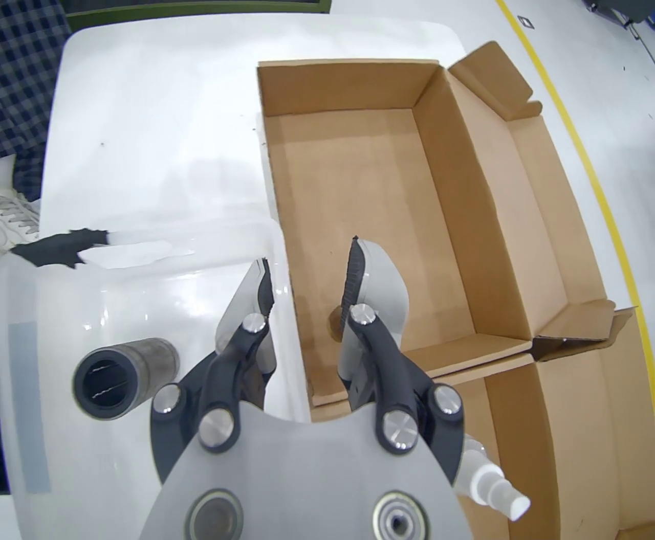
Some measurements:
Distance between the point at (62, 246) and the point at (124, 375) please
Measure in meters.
0.107

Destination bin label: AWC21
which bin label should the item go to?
It should go to the bin labelled AWC21.

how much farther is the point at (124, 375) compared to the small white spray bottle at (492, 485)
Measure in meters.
0.056

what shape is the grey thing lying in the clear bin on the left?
a hollow cylinder

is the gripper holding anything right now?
No, the jaws are open with nothing gripped between them.

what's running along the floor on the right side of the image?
It's a yellow line on the floor.

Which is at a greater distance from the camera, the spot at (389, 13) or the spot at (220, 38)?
spot at (389, 13)

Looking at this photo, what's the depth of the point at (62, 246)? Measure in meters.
0.155

